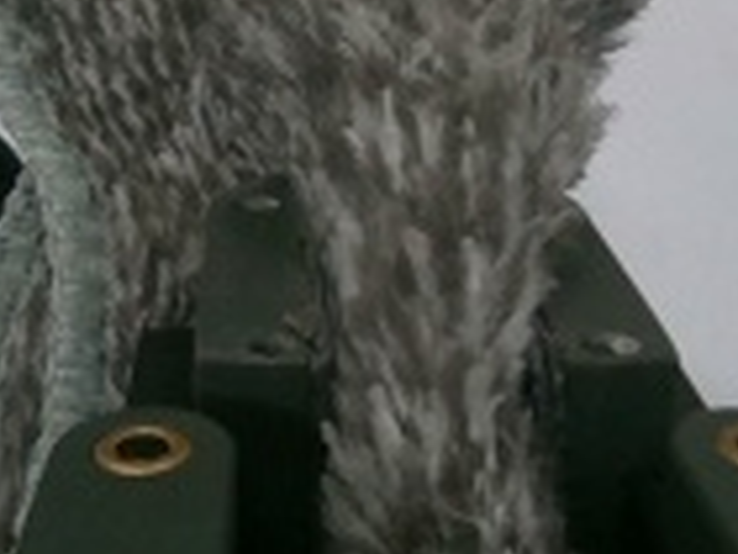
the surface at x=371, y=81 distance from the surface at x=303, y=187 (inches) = 0.4
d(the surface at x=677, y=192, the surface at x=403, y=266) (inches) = 6.8
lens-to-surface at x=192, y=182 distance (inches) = 4.6
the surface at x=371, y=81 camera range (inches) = 3.4
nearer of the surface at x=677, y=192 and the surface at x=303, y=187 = surface at x=303, y=187
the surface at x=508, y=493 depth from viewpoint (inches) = 3.0
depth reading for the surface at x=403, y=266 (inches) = 3.2
